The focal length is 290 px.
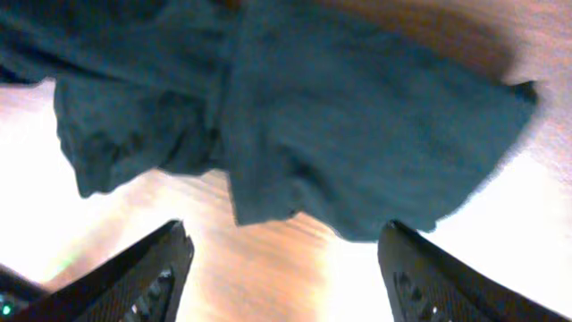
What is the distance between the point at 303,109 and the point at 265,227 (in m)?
0.141

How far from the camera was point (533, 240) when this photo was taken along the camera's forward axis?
0.648 ft

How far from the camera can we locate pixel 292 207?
198 millimetres

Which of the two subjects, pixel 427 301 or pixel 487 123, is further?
pixel 487 123

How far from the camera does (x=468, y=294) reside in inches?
2.09

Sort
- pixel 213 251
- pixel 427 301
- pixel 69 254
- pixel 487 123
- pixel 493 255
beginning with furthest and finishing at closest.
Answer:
pixel 69 254 > pixel 213 251 > pixel 493 255 > pixel 487 123 > pixel 427 301

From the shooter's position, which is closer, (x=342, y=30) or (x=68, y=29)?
(x=342, y=30)

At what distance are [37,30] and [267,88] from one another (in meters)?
0.150

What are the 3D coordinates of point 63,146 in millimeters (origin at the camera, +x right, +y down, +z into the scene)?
(-191, -12, 250)

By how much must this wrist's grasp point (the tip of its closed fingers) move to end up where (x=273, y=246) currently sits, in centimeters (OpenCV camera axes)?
(-0.9, 4.6, 17.5)

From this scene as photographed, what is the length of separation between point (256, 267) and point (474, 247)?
19.0cm

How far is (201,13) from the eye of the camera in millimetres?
160

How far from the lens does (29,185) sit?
0.340 meters

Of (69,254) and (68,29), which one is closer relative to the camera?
(68,29)

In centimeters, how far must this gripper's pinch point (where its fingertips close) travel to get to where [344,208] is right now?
9.1

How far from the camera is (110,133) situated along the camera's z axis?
0.239 metres

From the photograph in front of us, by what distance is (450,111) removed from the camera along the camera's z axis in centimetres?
13.7

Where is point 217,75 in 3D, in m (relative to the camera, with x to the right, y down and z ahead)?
(-0.039, -0.050, 0.172)

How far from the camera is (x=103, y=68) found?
180 mm

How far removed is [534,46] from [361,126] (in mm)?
103

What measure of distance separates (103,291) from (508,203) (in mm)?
231

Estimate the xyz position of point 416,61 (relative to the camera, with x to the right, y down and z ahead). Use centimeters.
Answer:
(6.3, -4.7, 13.7)

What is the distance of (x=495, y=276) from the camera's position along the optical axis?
218mm

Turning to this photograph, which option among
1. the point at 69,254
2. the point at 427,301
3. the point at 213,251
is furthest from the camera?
the point at 69,254

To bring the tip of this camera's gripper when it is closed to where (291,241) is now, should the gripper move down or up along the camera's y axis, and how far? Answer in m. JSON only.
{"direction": "down", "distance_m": 0.038}

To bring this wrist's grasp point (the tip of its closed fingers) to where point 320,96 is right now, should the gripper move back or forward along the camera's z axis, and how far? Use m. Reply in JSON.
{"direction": "forward", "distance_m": 0.056}

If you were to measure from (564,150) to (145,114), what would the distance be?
10.97 inches
